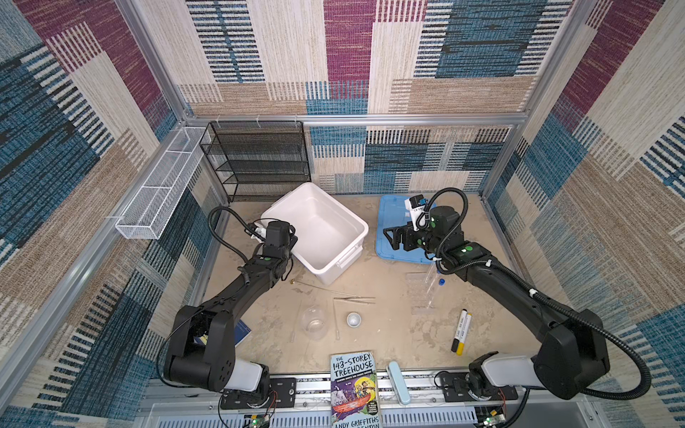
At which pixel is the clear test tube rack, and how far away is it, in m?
(423, 299), 0.909 m
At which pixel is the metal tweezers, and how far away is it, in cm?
(356, 299), 91.8 cm
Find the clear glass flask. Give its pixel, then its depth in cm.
(315, 321), 88.5 cm
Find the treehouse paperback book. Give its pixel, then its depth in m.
(352, 370), 0.757 m
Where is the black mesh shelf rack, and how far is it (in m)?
(243, 154), 1.106 m
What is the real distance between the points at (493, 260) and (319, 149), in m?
0.771
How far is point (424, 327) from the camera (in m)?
0.861
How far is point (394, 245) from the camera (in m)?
0.745
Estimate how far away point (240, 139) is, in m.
1.052
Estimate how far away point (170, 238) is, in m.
0.871
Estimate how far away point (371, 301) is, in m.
0.910
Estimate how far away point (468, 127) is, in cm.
103.8
